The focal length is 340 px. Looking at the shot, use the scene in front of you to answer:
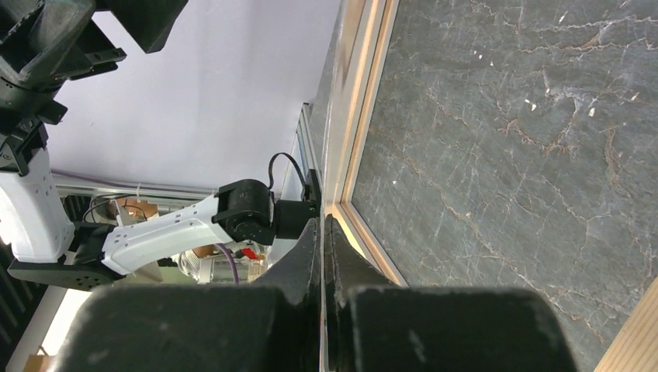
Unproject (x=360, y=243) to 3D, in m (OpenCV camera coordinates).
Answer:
(0.034, 0.059, 0.349)

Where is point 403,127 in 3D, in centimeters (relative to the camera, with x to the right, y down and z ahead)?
(7.0, -5.5, 30.7)

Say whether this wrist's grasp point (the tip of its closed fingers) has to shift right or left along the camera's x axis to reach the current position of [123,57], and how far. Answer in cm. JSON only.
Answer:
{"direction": "left", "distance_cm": 19.3}

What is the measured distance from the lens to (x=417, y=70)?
0.29 m

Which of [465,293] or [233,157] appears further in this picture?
[233,157]

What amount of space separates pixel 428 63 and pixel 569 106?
0.14 meters

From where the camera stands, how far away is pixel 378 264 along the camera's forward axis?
316mm

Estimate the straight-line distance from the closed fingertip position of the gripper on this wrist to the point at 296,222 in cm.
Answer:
36.2

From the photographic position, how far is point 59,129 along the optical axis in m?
0.69

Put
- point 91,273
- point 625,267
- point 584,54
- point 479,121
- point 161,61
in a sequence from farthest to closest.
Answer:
point 161,61, point 91,273, point 479,121, point 584,54, point 625,267

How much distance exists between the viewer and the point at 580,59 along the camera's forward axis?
15.4 centimetres

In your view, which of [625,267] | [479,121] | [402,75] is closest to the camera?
[625,267]

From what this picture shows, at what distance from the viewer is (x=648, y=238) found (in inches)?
4.86

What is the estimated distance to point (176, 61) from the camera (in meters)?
0.64

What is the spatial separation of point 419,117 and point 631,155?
16.5 cm

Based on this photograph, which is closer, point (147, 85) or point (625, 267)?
point (625, 267)

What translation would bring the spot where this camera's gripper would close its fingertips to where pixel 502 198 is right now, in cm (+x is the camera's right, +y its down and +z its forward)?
(10.1, -1.0, 4.1)

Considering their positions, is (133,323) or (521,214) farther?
(521,214)

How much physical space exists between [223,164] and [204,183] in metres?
0.08

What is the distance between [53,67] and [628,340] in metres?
0.35

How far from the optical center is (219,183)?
2.799ft

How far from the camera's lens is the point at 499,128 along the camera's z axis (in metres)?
0.20

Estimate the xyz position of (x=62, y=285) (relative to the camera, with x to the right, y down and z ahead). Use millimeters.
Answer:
(-370, 138, 465)

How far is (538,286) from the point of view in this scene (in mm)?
164

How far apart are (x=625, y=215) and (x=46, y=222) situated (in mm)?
550

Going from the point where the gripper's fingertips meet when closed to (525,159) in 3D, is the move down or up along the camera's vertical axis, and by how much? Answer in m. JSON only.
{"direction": "up", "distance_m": 0.032}

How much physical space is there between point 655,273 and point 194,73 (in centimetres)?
71.2
